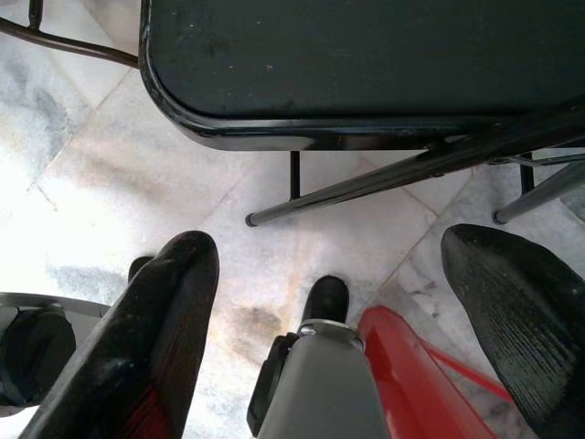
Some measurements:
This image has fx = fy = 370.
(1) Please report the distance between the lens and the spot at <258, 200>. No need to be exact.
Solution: 64 cm
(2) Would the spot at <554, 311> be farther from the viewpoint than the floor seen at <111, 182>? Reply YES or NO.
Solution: NO
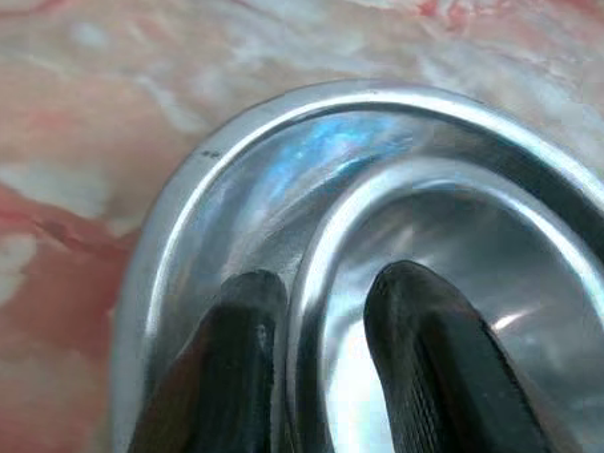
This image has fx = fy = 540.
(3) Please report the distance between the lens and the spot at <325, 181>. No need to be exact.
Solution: 15 cm
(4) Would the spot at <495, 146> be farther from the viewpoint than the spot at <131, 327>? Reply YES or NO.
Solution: YES
